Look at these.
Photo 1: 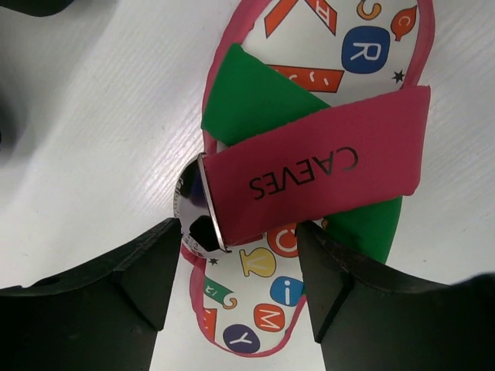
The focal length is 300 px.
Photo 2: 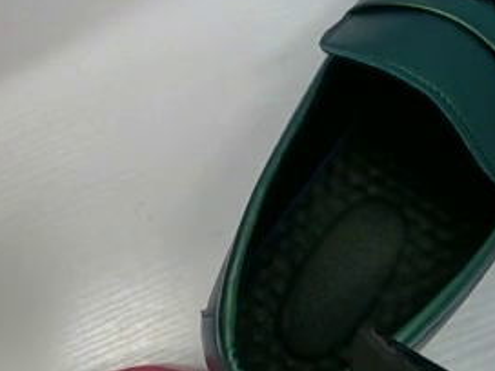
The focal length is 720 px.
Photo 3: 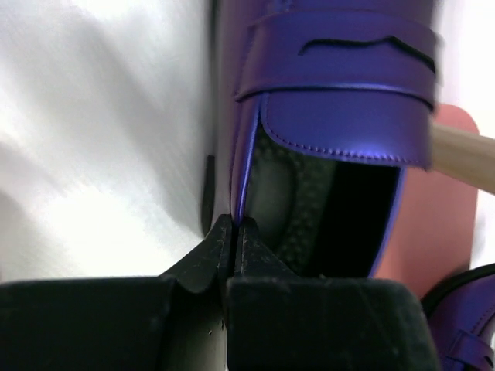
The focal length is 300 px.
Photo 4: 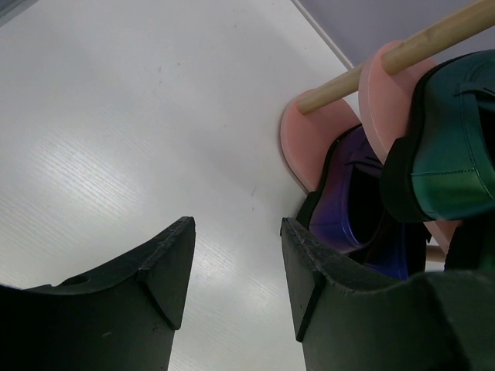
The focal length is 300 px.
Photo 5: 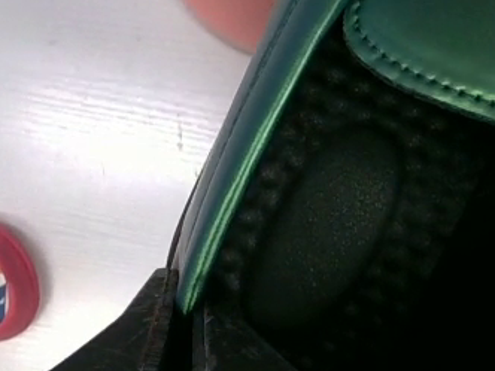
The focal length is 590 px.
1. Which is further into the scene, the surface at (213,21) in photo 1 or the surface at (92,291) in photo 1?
the surface at (213,21) in photo 1
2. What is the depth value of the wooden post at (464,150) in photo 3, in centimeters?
about 19.1cm
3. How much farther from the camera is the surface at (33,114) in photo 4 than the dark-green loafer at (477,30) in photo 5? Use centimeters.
24.5cm
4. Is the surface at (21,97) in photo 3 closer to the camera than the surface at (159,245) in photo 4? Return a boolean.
false
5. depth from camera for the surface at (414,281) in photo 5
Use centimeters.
about 17.3cm
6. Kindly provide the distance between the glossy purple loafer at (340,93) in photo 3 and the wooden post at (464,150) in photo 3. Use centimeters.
about 13.5cm
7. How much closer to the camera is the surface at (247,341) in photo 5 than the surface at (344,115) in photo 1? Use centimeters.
2.8cm
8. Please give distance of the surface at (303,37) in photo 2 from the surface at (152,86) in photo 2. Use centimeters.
about 7.3cm
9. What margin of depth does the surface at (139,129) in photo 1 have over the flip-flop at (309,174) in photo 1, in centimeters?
about 8.3cm
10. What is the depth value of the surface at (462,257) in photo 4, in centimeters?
about 35.9cm
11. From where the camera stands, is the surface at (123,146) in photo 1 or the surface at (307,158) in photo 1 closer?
the surface at (307,158) in photo 1
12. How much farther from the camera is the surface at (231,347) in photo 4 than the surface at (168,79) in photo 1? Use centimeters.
24.2cm
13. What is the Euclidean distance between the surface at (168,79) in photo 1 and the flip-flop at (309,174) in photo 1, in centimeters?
about 12.1cm
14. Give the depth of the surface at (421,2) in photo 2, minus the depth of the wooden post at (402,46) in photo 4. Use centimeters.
-7.9cm
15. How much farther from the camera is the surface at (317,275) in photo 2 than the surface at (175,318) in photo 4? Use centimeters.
17.0cm
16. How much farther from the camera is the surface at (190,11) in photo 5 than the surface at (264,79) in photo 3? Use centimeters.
28.8cm
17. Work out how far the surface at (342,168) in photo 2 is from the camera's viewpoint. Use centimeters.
about 28.8cm
